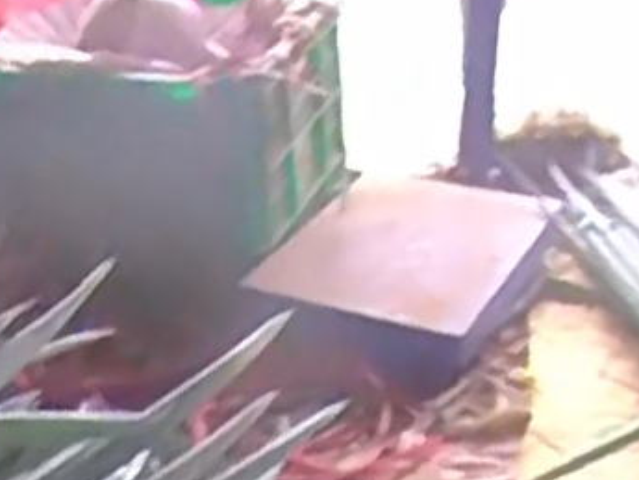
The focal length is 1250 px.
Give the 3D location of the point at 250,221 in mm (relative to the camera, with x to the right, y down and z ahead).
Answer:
(-79, -21, 1460)

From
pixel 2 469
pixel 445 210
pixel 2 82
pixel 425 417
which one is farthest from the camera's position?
pixel 445 210

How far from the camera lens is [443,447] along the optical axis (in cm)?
126.0

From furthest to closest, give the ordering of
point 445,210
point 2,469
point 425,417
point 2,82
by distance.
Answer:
point 445,210, point 2,82, point 425,417, point 2,469

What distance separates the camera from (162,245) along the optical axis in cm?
145.8

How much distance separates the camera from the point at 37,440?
72.4cm

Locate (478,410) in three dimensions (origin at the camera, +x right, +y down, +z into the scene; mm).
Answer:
(170, 182, 1327)

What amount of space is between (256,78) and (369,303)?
1.099ft

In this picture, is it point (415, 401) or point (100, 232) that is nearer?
point (415, 401)

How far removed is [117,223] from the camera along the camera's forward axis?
1457 millimetres

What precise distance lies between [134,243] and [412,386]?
14.73 inches

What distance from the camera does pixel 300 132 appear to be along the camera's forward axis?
1.505m

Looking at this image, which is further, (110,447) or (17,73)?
(17,73)

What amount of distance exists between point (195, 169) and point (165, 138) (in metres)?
0.049

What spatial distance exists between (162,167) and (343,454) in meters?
0.391

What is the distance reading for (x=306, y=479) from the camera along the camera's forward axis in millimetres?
1263

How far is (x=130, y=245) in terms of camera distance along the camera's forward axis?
147.6 centimetres

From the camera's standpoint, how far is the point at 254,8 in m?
1.583

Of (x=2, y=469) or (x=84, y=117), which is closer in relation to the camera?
(x=2, y=469)

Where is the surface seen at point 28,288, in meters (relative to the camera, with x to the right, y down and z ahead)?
(-0.357, 0.059, 1.556)

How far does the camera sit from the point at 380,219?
163.6 cm

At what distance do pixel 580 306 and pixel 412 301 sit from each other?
0.672ft

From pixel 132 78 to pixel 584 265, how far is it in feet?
1.917
